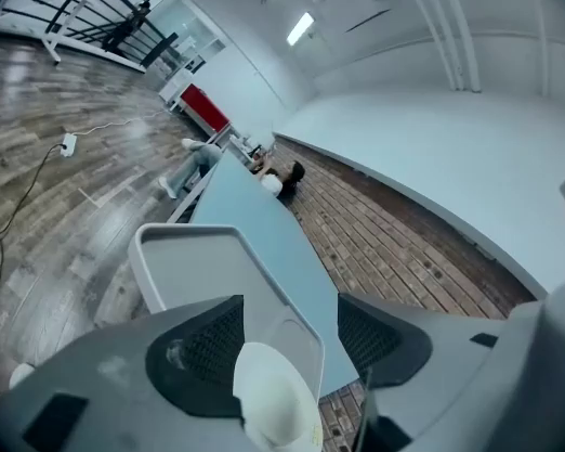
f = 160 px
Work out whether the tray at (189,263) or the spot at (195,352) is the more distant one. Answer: The tray at (189,263)
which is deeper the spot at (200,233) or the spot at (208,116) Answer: The spot at (208,116)
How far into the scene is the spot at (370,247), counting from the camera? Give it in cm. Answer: About 88.1 centimeters
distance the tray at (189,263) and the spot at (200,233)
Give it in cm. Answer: About 6.9 centimeters
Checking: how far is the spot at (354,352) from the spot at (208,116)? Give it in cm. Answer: About 409.0 centimeters
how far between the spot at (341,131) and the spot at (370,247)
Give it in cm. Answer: About 140.1 centimeters
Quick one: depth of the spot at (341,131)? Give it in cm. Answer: About 160.7 centimeters
